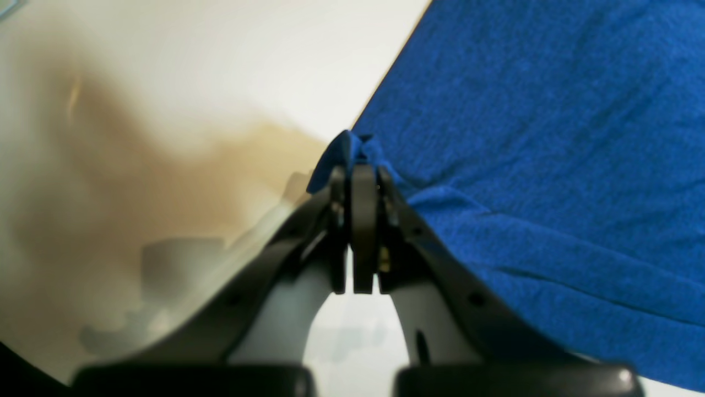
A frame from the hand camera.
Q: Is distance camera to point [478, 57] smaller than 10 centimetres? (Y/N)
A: N
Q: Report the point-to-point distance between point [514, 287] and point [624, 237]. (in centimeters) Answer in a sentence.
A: The 3D distance between point [514, 287] and point [624, 237] comes to 7.9 centimetres.
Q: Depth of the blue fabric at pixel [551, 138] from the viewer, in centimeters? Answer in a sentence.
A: The z-distance from the camera to the blue fabric at pixel [551, 138] is 19.2 centimetres.
